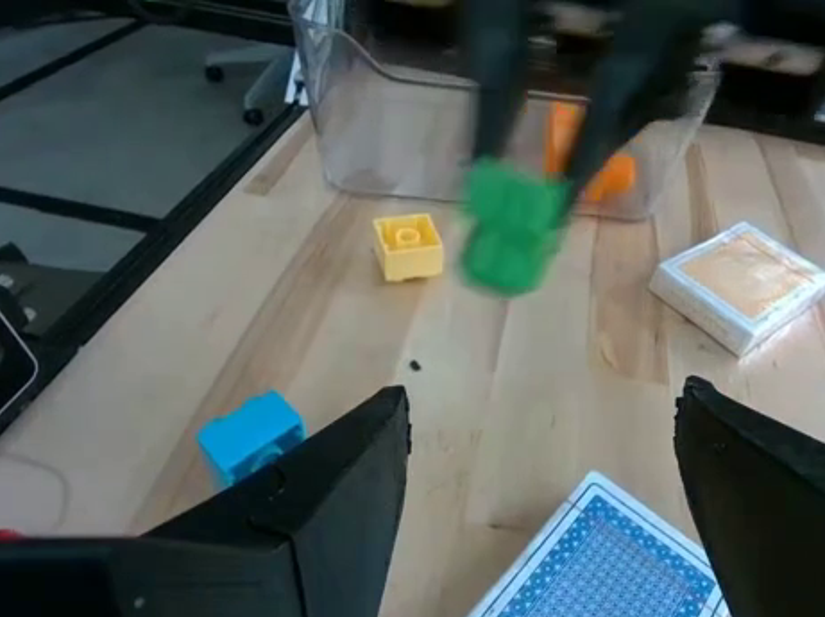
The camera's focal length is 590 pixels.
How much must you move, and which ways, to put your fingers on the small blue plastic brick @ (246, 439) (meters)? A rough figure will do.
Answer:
left 0.10 m, down 0.06 m and forward 0.08 m
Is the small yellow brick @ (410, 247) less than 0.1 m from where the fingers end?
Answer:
no
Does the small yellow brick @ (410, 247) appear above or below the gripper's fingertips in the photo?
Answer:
above
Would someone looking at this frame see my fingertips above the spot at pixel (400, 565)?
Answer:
yes
